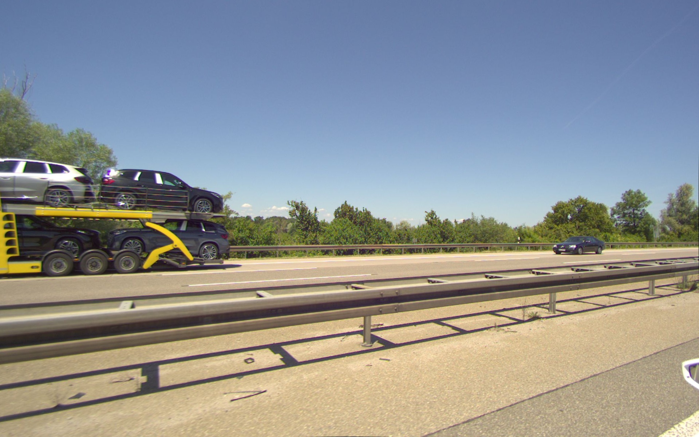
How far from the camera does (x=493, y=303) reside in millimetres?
6933

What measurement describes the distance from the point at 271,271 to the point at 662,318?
34.3ft

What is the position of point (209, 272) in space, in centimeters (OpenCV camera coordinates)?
(-497, 171, 1247)

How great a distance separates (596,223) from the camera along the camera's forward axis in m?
56.2

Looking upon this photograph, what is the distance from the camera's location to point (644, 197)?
61.9 meters

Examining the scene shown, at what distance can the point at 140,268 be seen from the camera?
1365cm

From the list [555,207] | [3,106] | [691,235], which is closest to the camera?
[3,106]

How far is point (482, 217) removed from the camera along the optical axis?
37.0 meters

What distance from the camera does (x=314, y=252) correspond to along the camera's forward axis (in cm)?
2575

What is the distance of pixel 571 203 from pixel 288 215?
4208 centimetres

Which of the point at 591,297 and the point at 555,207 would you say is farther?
the point at 555,207

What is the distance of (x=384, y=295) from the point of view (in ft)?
14.1

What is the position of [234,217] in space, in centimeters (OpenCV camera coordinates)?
(-501, -13, 1525)

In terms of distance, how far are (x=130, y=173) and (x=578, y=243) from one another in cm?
3069

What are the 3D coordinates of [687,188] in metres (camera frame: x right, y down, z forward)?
(68.89, -6.48, 73.65)

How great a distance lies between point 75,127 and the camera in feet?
71.6

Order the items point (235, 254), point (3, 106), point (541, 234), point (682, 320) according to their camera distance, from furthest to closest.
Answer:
point (541, 234) → point (3, 106) → point (235, 254) → point (682, 320)

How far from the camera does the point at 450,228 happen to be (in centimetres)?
3250

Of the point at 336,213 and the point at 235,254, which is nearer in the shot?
the point at 235,254

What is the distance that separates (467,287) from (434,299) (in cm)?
70

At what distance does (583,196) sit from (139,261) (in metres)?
53.6

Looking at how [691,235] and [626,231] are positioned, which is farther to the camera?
[691,235]

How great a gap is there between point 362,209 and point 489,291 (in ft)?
78.4
